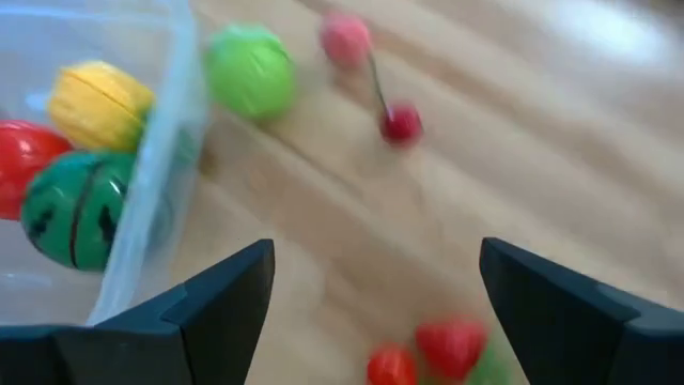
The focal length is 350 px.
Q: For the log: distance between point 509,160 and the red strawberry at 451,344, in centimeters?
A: Roughly 11.1 cm
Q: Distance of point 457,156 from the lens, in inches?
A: Roughly 8.2 in
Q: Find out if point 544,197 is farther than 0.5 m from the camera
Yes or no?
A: No
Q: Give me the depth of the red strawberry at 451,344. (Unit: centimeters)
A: Roughly 16.5 cm
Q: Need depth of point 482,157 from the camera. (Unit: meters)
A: Roughly 0.208 m
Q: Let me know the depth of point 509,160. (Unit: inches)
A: Roughly 8.1 in
